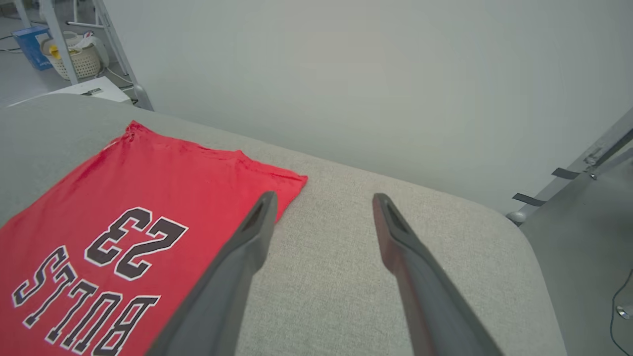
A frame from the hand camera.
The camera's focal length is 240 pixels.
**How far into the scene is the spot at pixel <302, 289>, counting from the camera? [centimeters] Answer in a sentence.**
From where the picture was taken, the spot at pixel <302, 289> is about 26.8 cm away.

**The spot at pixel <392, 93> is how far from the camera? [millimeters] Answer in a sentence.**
Along the camera's viewing axis, the spot at pixel <392, 93> is 454 mm out.

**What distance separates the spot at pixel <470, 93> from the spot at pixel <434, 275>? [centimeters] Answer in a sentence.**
The real-world distance between the spot at pixel <470, 93> and the spot at pixel <434, 275> is approximately 44.1 cm.

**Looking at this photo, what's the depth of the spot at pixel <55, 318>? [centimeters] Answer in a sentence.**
The camera is separated from the spot at pixel <55, 318> by 22.3 cm.

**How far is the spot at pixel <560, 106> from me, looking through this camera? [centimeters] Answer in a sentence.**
Seen from the camera, the spot at pixel <560, 106> lies at a depth of 36.5 cm.

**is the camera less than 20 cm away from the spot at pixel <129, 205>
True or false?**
False.

